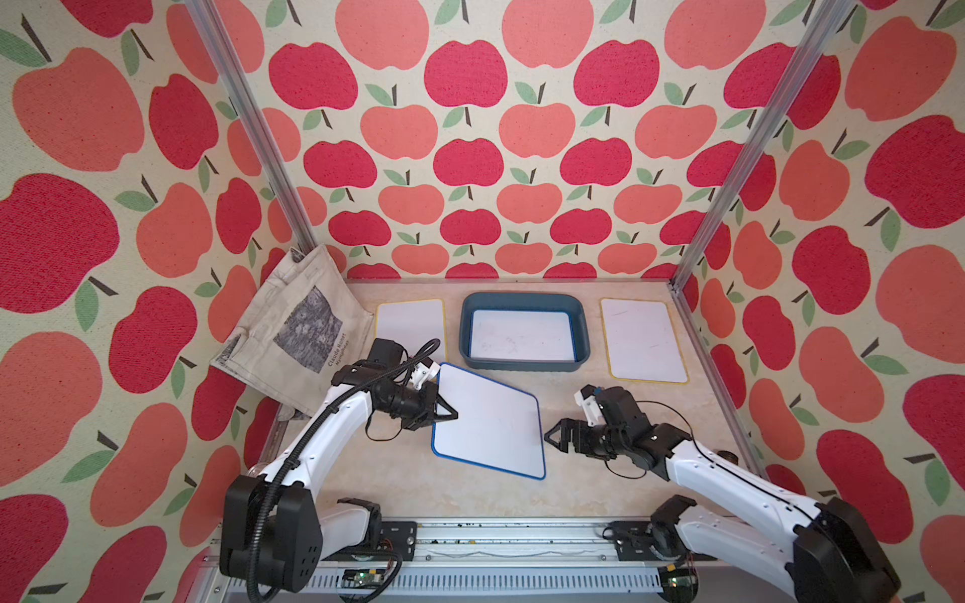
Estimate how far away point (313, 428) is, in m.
0.50
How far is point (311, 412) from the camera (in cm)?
90.8
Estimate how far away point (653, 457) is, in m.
0.60
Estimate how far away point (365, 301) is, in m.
1.17
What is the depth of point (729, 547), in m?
0.55
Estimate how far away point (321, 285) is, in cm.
91.2
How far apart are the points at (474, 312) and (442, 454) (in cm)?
50.2
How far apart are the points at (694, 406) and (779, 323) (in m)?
0.27
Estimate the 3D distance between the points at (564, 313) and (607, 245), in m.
0.27
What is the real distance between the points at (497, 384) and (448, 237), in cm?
49.7
